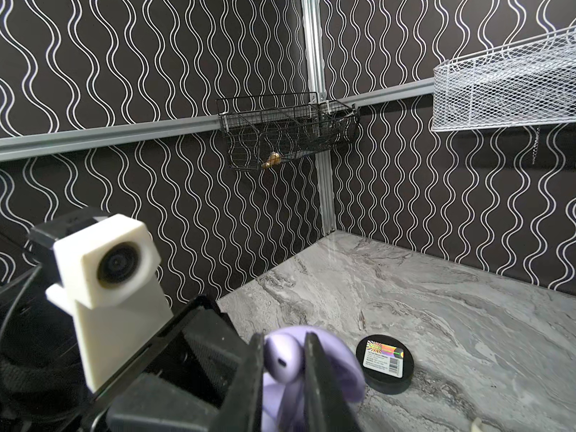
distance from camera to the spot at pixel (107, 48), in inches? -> About 16.8 in from the camera.
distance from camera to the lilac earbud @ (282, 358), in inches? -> About 3.2 in from the camera.
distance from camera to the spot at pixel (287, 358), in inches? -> About 3.2 in from the camera.
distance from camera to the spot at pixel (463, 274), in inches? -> About 21.9 in from the camera.
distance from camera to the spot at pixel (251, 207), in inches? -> About 27.3 in from the camera.
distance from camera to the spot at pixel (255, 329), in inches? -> About 19.3 in from the camera.
